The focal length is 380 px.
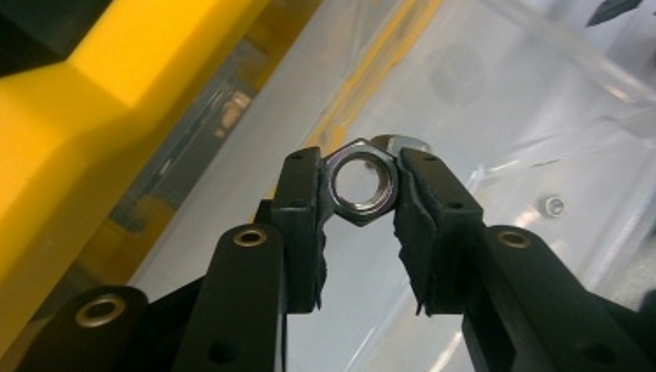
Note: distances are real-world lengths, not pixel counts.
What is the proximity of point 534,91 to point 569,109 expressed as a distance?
0.128ft

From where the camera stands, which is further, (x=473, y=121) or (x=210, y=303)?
(x=473, y=121)

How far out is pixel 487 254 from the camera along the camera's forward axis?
0.240ft

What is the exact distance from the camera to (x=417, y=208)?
0.302ft

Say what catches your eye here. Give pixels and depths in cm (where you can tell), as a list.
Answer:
- silver hex nut (361, 184)
- clear plastic drawer (522, 117)
- small nut (550, 203): 36.6 cm

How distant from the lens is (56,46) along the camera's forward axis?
0.06 meters

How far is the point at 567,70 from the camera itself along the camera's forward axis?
0.38m

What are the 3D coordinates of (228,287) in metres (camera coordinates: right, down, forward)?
(-0.017, 0.017, 0.065)

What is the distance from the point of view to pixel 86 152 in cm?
5.3

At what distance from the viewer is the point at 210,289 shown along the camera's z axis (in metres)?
0.06

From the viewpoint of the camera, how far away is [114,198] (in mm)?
62

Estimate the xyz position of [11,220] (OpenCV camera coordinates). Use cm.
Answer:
(-4.1, 0.5, 4.9)

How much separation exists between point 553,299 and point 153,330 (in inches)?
2.66

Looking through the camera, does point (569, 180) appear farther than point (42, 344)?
Yes

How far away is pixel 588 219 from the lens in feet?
1.20

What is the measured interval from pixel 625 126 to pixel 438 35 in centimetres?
20.8

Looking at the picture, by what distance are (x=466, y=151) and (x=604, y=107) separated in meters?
0.15

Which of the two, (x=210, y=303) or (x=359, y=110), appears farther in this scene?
(x=359, y=110)
